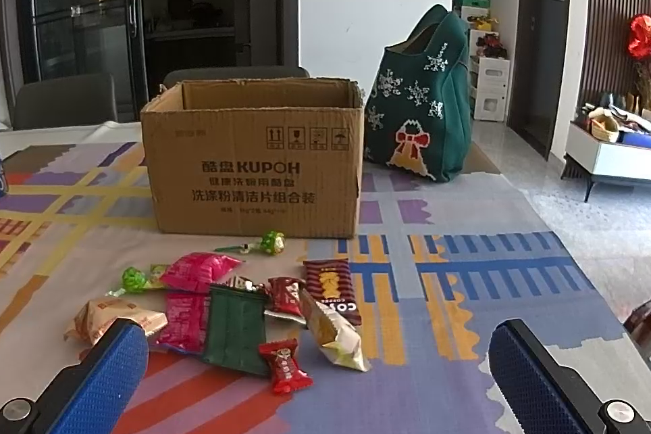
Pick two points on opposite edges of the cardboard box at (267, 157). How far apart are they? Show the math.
Actual size ≈ 23.2 cm
Endpoints: (144, 157), (362, 157)
Size in the image = 362 − 144 = 218 px
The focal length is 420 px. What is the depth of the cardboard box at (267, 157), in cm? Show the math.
Distance from the camera = focal length × actual size / size in the image = 420 × 23.2 / 218 = 44.7 cm
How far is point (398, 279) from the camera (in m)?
0.400
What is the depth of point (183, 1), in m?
3.488
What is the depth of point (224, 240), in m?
0.462
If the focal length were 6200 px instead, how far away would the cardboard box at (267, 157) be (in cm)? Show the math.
Distance from the camera = focal length × actual size / size in the image = 6200 × 23.2 / 218 = 659.8 cm
